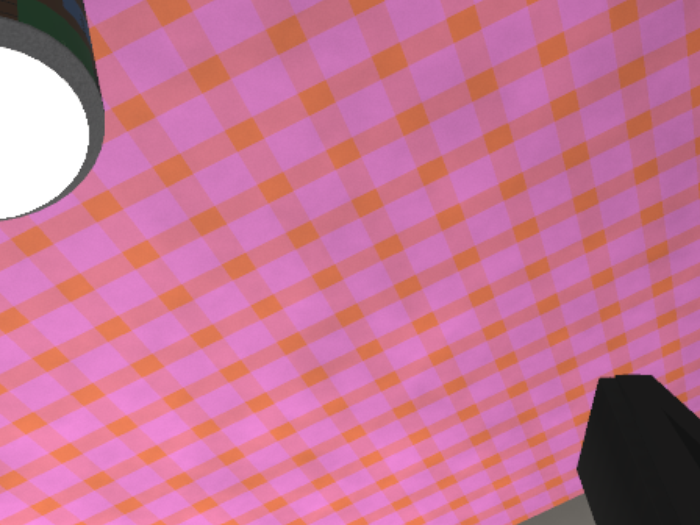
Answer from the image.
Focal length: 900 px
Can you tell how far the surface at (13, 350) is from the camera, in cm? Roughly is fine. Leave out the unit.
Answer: 41
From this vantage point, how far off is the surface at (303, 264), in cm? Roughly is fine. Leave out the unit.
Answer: 43
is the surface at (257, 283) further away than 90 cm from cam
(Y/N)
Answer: N
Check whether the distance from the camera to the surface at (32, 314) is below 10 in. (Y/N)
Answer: N
